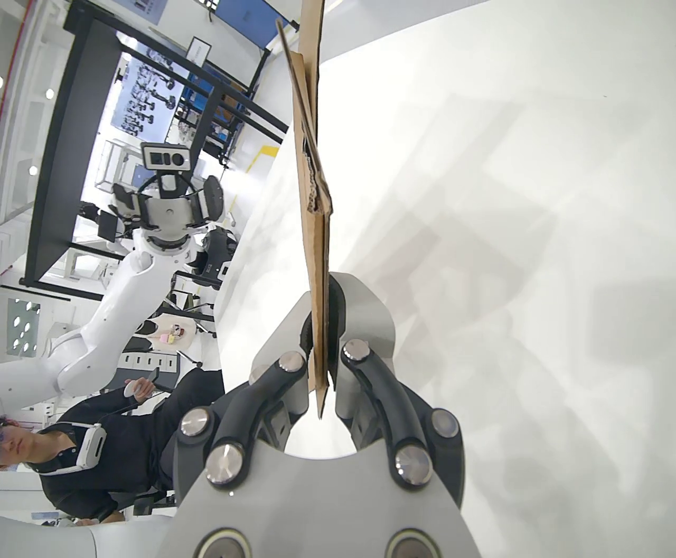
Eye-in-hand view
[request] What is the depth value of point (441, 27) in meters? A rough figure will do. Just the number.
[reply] 0.25
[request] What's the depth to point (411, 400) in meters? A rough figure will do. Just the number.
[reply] 0.08
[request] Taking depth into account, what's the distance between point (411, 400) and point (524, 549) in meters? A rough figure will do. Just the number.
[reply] 0.12
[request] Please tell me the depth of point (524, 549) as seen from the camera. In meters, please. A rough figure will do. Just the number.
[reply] 0.11
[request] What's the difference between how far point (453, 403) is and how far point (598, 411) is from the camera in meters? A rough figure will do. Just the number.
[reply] 0.05
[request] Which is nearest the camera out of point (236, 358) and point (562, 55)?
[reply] point (562, 55)
